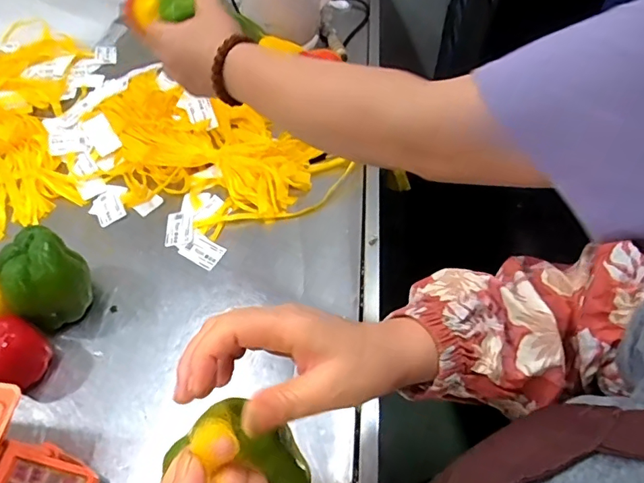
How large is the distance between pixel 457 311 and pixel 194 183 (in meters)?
0.549

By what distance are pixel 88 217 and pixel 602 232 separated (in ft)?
2.229

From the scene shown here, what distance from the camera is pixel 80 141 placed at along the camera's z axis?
80.9cm

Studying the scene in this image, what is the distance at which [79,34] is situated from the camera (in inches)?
39.21

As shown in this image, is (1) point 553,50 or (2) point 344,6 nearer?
(1) point 553,50

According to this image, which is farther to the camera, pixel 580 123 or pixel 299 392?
pixel 580 123

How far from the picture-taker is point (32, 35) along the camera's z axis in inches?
38.89

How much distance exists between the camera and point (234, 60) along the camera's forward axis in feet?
1.570

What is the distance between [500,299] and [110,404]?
468mm

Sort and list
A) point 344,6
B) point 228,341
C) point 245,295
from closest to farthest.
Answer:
point 228,341
point 245,295
point 344,6

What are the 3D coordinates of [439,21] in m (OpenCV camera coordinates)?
(0.274, -0.516, 1.158)

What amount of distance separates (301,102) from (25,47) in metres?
0.796

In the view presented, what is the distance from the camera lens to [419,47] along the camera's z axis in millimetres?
1211

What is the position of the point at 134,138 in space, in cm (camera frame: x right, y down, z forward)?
(-31.1, -17.0, 80.0)

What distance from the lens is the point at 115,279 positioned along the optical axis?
67.5 centimetres

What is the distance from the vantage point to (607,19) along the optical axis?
1.055 feet

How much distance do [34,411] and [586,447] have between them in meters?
0.576

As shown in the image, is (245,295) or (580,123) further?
(245,295)

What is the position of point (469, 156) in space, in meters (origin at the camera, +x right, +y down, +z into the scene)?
(0.114, -0.065, 0.381)

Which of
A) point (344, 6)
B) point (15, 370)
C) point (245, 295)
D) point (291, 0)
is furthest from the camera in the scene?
point (344, 6)

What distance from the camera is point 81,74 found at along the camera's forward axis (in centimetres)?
94.5

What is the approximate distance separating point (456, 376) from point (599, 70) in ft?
0.703

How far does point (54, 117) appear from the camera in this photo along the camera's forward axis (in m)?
0.856
